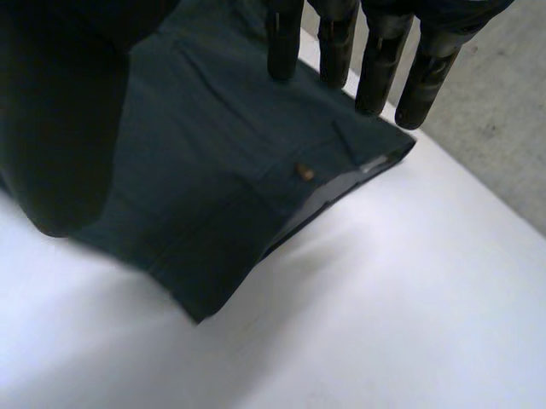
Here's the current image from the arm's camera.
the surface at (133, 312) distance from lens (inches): 10.6
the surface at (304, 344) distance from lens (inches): 11.8
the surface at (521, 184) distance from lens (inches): 21.8
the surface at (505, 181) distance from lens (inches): 22.3
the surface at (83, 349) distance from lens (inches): 9.6
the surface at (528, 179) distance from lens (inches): 21.5
